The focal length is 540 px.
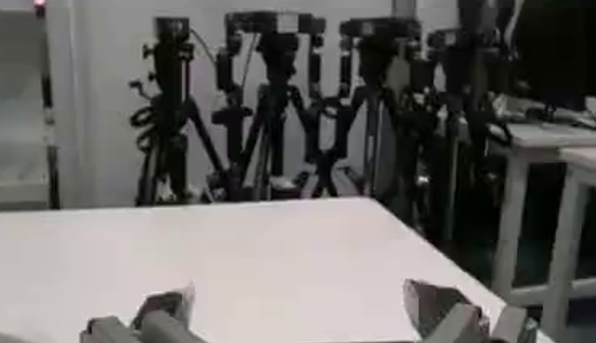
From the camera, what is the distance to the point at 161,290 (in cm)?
50.1

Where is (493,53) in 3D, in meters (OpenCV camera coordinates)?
(0.498, -0.298, 1.370)

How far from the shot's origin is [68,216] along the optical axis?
2.273ft

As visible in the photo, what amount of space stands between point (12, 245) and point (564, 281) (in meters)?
1.152

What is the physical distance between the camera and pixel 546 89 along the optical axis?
1.563 metres

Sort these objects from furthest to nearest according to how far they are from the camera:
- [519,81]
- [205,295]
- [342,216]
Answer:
[519,81] → [342,216] → [205,295]

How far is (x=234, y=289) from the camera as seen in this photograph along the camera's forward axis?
510 mm

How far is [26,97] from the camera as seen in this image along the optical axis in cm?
136.4

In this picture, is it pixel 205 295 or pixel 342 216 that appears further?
pixel 342 216

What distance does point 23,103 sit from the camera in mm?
1365

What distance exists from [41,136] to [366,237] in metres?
1.074

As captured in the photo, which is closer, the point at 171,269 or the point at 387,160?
the point at 171,269

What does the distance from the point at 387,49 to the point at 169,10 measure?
2.279ft

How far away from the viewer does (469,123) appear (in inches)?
56.45

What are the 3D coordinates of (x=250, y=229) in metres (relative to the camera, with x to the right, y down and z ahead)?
(-0.060, 0.073, 0.665)

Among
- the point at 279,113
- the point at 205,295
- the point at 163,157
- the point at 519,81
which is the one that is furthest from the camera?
the point at 519,81

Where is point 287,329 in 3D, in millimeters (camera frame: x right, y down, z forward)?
(-9, 131, 439)

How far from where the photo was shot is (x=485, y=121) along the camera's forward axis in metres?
1.394

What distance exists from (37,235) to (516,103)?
164.1 centimetres

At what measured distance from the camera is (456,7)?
1958 millimetres

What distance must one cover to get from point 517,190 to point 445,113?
29.0 cm

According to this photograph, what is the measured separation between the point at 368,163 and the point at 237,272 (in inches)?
34.76

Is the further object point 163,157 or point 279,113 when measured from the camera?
point 279,113
